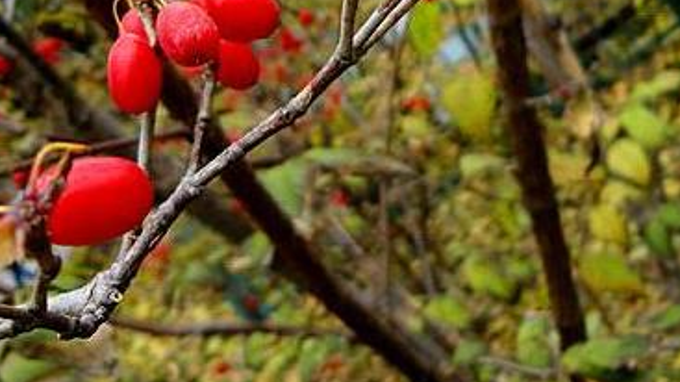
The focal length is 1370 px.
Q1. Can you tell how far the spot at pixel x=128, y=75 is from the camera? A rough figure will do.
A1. 224 mm.

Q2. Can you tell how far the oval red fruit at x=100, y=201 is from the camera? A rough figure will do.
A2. 200 mm.

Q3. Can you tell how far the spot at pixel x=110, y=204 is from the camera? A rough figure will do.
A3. 201 mm.

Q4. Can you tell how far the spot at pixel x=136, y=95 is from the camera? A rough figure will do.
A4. 224 mm.

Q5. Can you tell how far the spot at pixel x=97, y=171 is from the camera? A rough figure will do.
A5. 202 mm.

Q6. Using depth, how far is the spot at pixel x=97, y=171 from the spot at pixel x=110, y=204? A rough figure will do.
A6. 5 mm.

